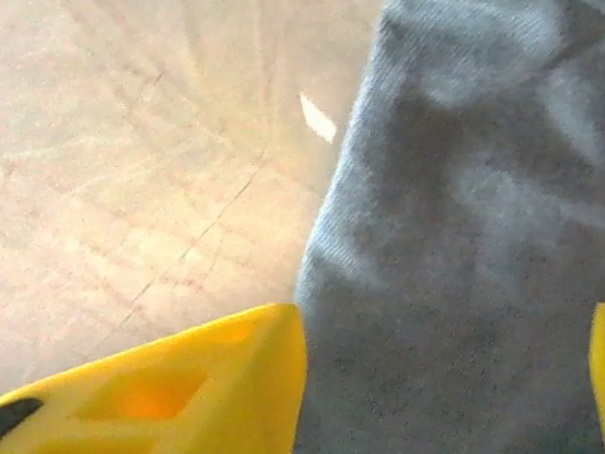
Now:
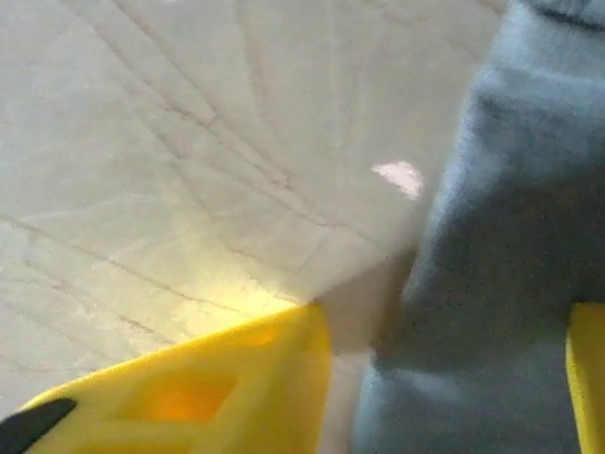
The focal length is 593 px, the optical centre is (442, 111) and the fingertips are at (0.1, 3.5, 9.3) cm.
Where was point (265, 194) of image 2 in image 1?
[203, 138]
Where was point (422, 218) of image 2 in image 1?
[337, 146]
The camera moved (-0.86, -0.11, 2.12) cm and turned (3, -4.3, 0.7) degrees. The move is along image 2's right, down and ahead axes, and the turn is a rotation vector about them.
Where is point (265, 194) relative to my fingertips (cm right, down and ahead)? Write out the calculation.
Match in image 1: (203, 138)
Lens distortion: small
Without the rotation = (203, 138) rotated by (-3, 4.3, -0.7) degrees = (253, 171)
Shift in y = 171 - 194 = -23 px
Pixels from centre = 171 - 111 = 60 px
Depth = (focal length × move down - pixels from centre × move ahead) / shift = (593 × (-0.11) - 60 × 2.12) / (-23) = (-65.23 - 127.2) / (-23) = -192.43 / (-23) = 8.4 cm
Right of the camera = (x - centre x) × depth / focal length = (265 - 442) × 8.4 / 593 = -2.5 cm
Down from the camera = (y - centre y) × depth / focal length = (194 - 111) × 8.4 / 593 = 1.2 cm
From the fingertips = (right, down, depth) - fingertips = (-2.5, 1.2, 8.4) - (0.1, 3.5, 9.3) = (-2.6, -2.3, -0.9) cm
Between the fingers? no
